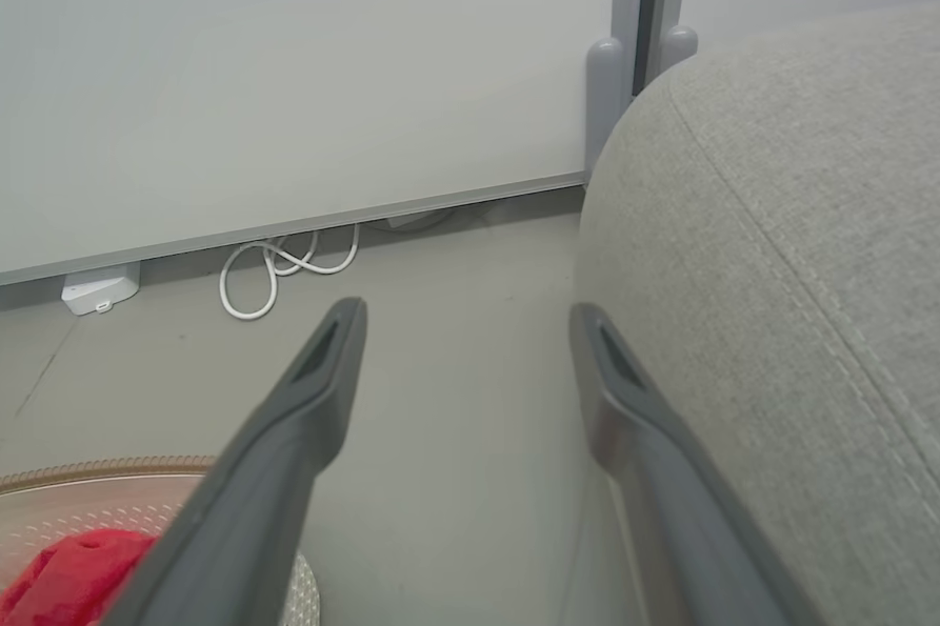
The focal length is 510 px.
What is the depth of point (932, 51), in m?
0.21
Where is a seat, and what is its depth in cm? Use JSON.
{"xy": [907, 284], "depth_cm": 14.1}
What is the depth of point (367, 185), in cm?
63.8
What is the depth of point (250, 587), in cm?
6.0
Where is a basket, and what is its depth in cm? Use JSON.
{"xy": [150, 471], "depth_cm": 35.1}
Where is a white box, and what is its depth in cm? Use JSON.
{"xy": [101, 288], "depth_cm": 70.0}
